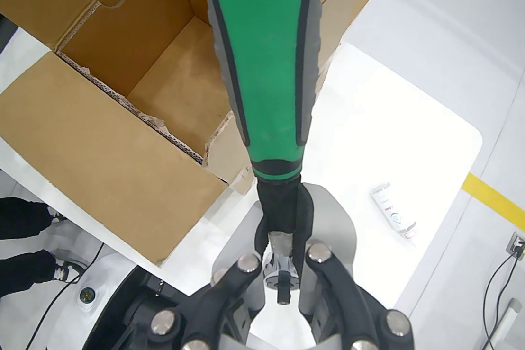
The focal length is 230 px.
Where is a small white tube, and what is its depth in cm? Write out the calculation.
Location: (393, 213)
Edges: (377, 185), (411, 237)
Span in the image = √((411 - 377)² + (237 - 185)²) = 62 px
Physical span ≈ 12.2 cm
Depth = focal length · physical span / span in the image = 230 · 12.2 / 62 = 45.3 cm
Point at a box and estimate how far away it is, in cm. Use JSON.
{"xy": [89, 144], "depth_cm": 26.1}
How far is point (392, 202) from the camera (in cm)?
41.4
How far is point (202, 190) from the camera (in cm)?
27.3
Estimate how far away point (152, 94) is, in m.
0.43
